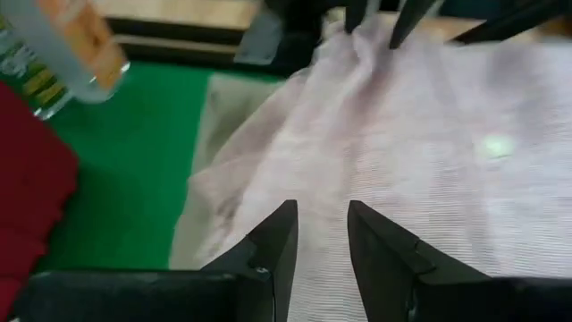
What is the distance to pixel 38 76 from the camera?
31.8 cm

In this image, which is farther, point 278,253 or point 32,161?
point 32,161

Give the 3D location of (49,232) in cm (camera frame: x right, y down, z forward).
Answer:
(-22.7, 6.5, 27.2)

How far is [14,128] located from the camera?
0.699 feet

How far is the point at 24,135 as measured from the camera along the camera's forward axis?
0.223 m

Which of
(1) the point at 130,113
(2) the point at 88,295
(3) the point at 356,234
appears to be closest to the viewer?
(2) the point at 88,295

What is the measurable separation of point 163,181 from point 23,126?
4.66 inches

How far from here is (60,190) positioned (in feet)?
0.854

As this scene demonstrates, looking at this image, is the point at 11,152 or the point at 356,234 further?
the point at 11,152

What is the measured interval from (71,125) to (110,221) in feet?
0.484

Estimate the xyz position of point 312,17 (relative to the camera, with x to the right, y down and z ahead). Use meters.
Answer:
(0.026, -0.161, 0.317)

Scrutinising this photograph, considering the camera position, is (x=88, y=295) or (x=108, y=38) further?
(x=108, y=38)

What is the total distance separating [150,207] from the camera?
0.285 metres

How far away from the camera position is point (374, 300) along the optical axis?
3.11 inches

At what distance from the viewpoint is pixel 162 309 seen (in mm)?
36

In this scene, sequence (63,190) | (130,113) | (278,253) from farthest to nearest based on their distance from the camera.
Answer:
(130,113)
(63,190)
(278,253)

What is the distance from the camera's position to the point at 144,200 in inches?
11.38

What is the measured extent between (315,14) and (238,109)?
138mm

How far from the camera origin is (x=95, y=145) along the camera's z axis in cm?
32.6

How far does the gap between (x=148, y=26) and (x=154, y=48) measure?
5.1 centimetres

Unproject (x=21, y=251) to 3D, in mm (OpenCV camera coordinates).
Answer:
(-204, 67, 219)

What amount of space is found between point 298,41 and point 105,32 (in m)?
0.237

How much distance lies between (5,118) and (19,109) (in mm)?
18
